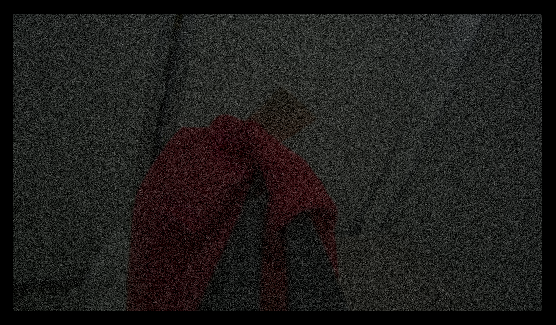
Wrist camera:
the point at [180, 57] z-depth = 17.7 inches
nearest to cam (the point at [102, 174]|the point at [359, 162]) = the point at [102, 174]
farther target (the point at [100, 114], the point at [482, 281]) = the point at [482, 281]
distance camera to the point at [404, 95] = 33.0 inches
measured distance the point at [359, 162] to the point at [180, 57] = 30.6 inches
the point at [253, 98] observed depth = 22.1 inches
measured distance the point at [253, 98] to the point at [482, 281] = 39.7 inches
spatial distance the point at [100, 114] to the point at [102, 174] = 5.8 inches
